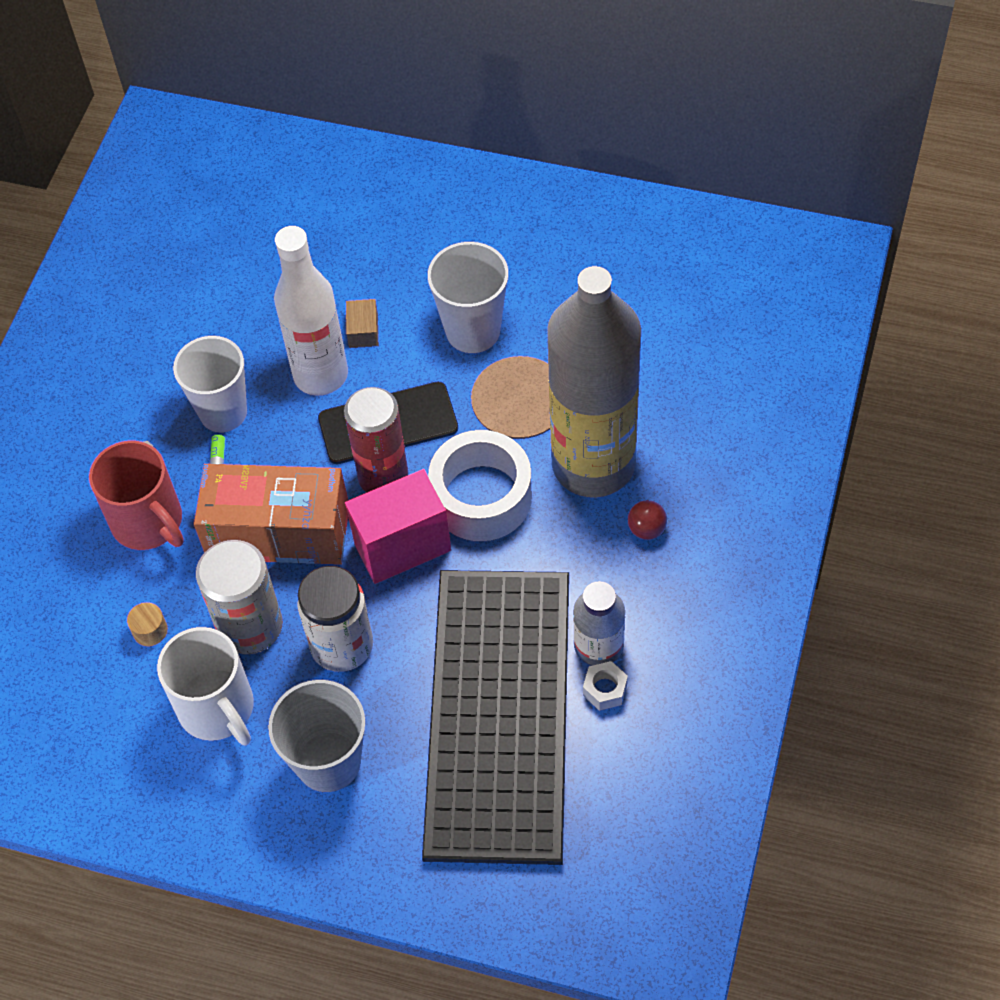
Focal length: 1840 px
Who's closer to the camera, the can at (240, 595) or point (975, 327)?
the can at (240, 595)
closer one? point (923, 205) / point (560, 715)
point (560, 715)
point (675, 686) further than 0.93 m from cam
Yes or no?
yes
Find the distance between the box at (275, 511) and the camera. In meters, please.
roughly 1.82 m
